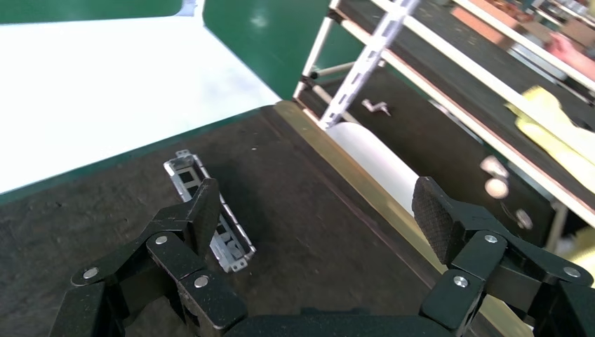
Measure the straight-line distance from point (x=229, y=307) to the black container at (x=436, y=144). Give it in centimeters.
145.9 cm

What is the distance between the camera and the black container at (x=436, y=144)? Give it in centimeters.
137.7 cm

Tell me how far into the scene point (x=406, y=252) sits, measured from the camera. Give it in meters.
0.371 m

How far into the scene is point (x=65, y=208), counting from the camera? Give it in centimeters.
26.7 cm

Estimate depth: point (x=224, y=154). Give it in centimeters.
37.0 cm

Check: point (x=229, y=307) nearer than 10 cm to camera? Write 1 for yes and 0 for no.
1

